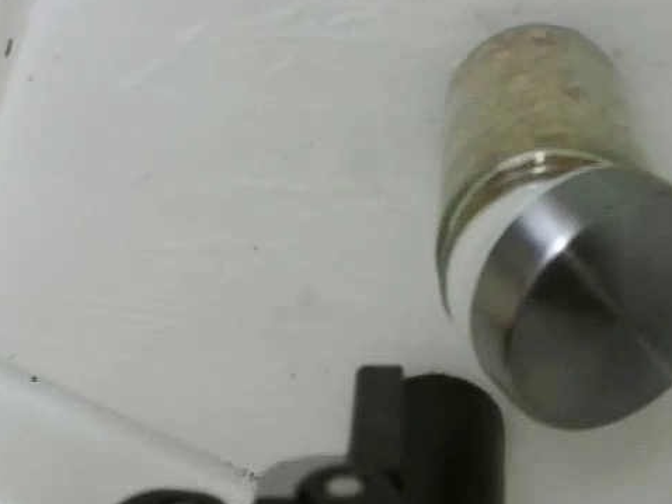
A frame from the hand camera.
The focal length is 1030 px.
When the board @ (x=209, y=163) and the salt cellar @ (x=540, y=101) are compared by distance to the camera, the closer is the salt cellar.
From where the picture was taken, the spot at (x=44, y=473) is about 33 centimetres away.
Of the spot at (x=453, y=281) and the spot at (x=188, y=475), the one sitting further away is the spot at (x=188, y=475).
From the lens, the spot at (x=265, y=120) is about 26 centimetres away.
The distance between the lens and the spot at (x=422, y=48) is 25 centimetres.
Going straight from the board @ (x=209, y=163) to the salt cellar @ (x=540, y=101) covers 10 centimetres.
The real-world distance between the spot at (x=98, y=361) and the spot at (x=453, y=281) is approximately 16 centimetres.
